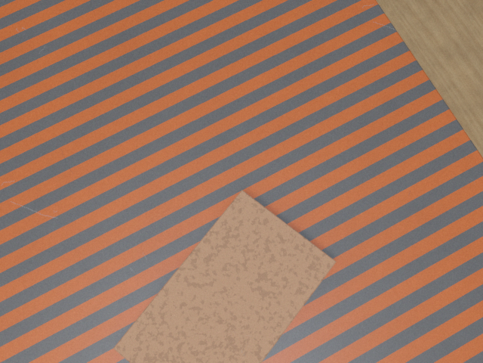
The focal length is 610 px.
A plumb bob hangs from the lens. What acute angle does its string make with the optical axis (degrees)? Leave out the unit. 16
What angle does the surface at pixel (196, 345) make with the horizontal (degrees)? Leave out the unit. 0
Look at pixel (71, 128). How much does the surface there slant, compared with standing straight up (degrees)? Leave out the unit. 90
